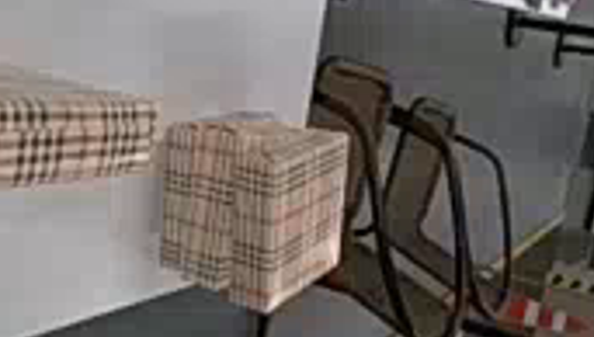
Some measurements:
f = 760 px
Question: distance from camera to pixel (540,85)?
Answer: 5.74 meters.

Question: Where along the depth axis is pixel (498,50), counting from the camera?
Answer: 4.49 meters.

Question: 1 meter — is pixel (286,67) closer than that to the camera?
Answer: Yep.

Question: Estimate depth: pixel (401,88).
Answer: 3.18 meters.

Question: camera to pixel (85,92) distance pls
Answer: 0.31 meters.

Question: Now determine: pixel (57,248) or pixel (394,182), which is farther from the camera?
Answer: Pixel (394,182).

